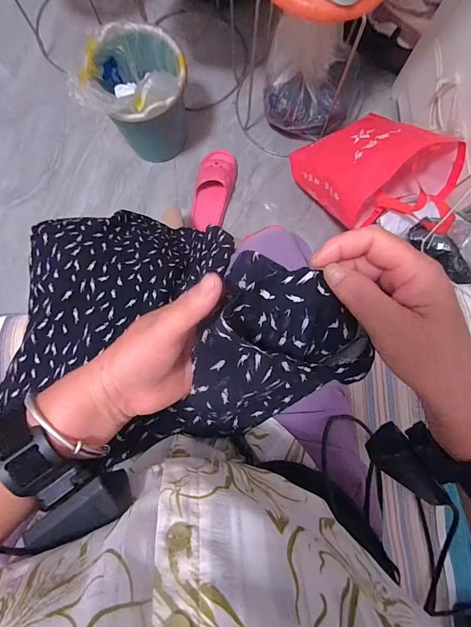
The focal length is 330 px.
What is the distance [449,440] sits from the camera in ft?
0.71

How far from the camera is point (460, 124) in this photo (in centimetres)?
81.0

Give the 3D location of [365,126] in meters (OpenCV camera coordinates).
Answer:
(0.346, -0.498, 0.901)

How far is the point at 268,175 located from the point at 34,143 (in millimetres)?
769

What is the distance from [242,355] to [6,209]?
1.13m

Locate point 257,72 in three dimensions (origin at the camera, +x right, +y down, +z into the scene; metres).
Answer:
(0.070, -0.770, 1.079)

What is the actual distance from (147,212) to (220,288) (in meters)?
0.92

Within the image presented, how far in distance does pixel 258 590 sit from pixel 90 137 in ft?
4.16

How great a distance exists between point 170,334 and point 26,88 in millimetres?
1401

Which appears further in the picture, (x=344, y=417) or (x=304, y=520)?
(x=344, y=417)

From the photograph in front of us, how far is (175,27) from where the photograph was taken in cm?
116.7

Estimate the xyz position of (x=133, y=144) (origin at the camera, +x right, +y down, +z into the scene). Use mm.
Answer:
(-311, -513, 1017)

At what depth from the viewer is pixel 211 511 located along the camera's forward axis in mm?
194

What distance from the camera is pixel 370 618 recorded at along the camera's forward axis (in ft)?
0.51

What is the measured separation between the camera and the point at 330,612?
0.16 m

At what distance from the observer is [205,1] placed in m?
1.13

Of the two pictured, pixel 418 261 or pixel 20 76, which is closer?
pixel 418 261

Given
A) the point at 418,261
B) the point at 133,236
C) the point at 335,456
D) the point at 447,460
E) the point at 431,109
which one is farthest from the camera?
the point at 431,109

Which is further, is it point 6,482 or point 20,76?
point 20,76

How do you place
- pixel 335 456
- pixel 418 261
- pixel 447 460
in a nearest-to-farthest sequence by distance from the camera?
pixel 418 261
pixel 447 460
pixel 335 456

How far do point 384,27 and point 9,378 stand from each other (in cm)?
134.0

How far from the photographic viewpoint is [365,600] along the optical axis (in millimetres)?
164

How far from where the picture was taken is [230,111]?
3.643 feet
